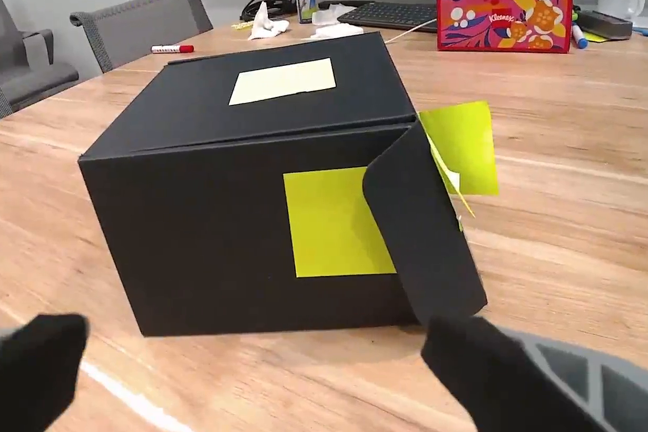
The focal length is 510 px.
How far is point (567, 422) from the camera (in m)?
0.067
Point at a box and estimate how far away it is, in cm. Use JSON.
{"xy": [289, 208], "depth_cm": 31.8}
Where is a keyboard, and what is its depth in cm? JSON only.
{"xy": [383, 16], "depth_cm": 119.4}
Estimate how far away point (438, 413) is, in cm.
29.4
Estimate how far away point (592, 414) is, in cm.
6.3
